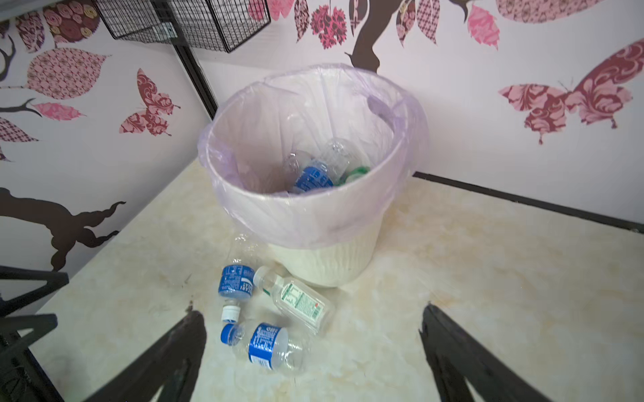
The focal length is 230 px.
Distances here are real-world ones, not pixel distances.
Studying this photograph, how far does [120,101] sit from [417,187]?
808 millimetres

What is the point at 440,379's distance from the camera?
8.2 cm

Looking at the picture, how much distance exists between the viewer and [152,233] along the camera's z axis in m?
0.60

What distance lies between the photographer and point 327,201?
216 mm

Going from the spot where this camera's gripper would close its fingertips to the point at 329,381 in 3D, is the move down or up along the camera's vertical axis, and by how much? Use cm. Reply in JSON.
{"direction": "down", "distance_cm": 23.5}

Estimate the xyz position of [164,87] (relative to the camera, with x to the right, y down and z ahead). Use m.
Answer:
(-0.452, -0.296, 0.689)

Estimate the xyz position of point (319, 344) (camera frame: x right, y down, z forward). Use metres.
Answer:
(0.012, 0.250, 0.392)

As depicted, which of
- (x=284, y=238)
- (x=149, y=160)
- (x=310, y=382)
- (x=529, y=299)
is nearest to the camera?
(x=284, y=238)

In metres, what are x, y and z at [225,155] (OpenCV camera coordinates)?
(-0.109, -0.042, 0.285)

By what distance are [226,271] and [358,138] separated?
343 mm

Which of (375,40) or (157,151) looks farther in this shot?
(157,151)

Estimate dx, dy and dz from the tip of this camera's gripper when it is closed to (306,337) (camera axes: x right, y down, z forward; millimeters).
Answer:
(-11, 194, 306)

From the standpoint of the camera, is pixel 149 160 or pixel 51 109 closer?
pixel 51 109

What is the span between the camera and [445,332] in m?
0.08

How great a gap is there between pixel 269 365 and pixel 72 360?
0.42 m

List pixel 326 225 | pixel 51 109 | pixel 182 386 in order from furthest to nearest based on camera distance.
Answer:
pixel 51 109
pixel 326 225
pixel 182 386

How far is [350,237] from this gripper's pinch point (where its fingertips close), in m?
0.21

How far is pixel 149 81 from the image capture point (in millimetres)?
648

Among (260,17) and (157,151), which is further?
(157,151)

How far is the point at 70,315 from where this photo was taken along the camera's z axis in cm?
49.1

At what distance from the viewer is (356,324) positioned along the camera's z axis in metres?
0.40

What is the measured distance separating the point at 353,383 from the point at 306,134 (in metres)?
0.41

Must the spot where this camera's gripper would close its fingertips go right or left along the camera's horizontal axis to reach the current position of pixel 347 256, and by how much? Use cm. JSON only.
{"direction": "right", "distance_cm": 5.4}

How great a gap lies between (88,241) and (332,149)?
0.71 metres

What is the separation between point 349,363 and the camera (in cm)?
37.1

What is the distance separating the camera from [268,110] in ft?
1.29

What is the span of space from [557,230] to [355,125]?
0.46m
